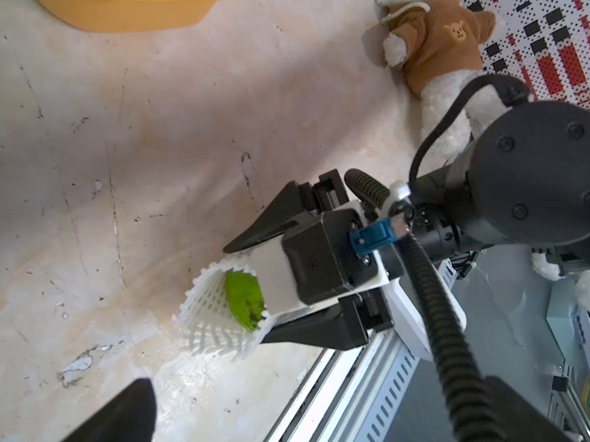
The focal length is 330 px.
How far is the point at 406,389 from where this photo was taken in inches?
16.32

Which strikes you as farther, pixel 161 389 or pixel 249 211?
pixel 249 211

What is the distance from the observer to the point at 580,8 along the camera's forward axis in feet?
1.62

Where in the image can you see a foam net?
(206,320)

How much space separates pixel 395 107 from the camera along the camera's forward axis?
0.49m

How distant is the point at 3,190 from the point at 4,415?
13.1 cm

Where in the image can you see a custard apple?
(241, 297)

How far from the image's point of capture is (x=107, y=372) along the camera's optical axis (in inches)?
9.75

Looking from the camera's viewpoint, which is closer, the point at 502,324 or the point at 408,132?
the point at 408,132

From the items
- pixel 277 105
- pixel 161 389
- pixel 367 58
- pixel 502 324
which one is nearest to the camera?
pixel 161 389

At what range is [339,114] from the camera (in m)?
0.42

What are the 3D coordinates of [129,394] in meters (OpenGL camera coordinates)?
(-0.042, -0.042, -0.090)

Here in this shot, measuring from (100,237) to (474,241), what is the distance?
0.26m

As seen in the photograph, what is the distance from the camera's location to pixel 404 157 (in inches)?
19.15

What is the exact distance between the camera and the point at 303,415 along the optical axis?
0.33 m

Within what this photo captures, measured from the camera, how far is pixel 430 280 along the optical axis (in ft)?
0.33

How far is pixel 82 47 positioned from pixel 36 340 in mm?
204

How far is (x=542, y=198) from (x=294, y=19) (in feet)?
1.18

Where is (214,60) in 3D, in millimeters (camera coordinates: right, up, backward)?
(-78, 150, -329)
